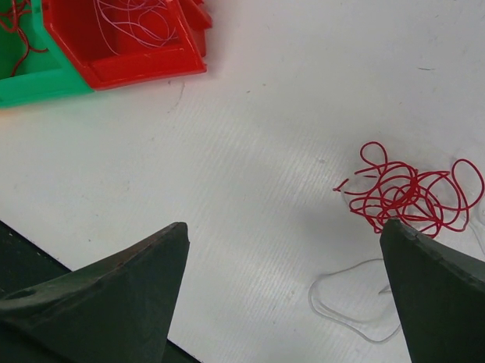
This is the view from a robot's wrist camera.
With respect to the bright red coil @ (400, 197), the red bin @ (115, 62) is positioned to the left in the frame.
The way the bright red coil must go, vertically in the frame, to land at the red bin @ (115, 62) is up.
